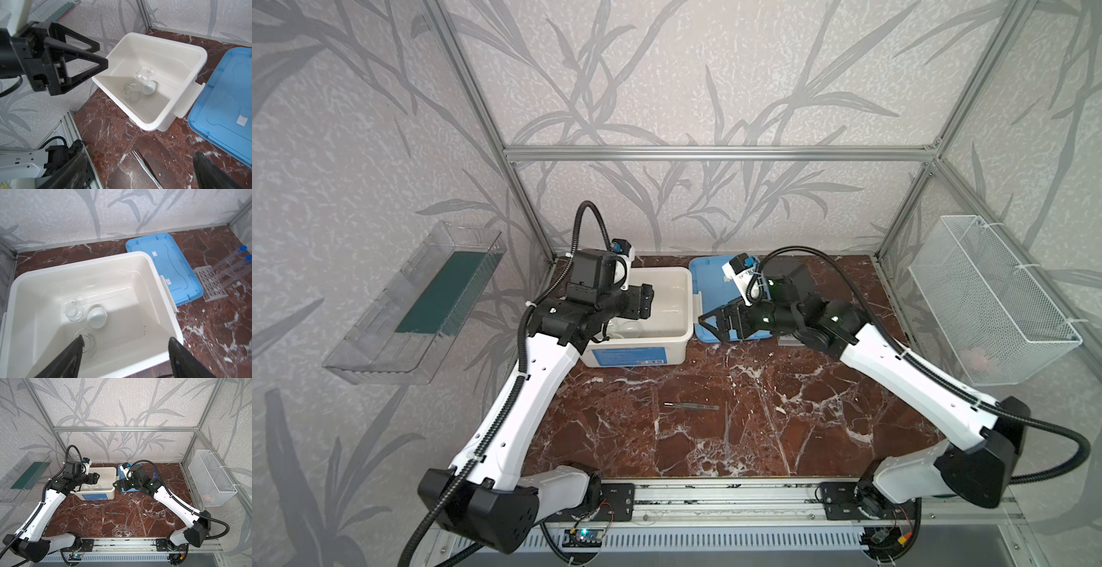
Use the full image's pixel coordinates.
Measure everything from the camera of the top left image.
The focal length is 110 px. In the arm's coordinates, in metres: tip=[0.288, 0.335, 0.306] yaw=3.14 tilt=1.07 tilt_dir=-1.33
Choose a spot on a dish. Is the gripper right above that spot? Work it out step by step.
Dish: pixel (148, 88)
Spot straight below the gripper: (177, 162)
Error right in the picture ≈ -0.069 m
Error up in the picture ≈ 0.271 m
Picture right, in the arm's axes = (cos(yaw), sin(yaw)) = (cos(3.14), sin(3.14)) = (-1.000, 0.002)
Picture up, in the arm's axes = (-sin(yaw), cos(yaw)) = (-0.002, -1.000)
Move = error right × picture right + error up × picture up = -0.069 × (-1.000, 0.002) + 0.271 × (-0.002, -1.000) = (0.068, -0.271) m
New position = tip + move = (0.288, 0.335) + (0.068, -0.271) = (0.356, 0.064) m
Length of the move = √(0.068² + (-0.271)²) = 0.279 m
Lined up (within 0.02 m)? 0.279 ≥ 0.02, so no
